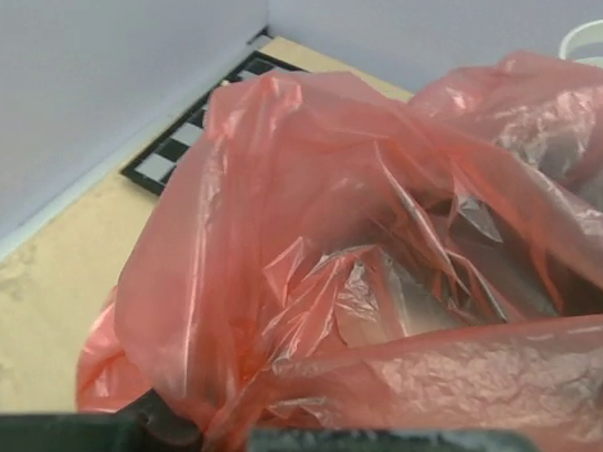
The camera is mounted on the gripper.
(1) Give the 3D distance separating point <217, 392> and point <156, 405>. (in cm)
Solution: The distance is about 1.1 cm.
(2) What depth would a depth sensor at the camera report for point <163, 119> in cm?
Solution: Roughly 72.2 cm.
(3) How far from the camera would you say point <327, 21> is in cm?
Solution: Roughly 83.3 cm.
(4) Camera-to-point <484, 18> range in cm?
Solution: Approximately 69.7 cm.
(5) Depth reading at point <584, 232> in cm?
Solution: I'd say 13.2 cm.
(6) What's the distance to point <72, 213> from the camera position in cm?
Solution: Around 60.8 cm.
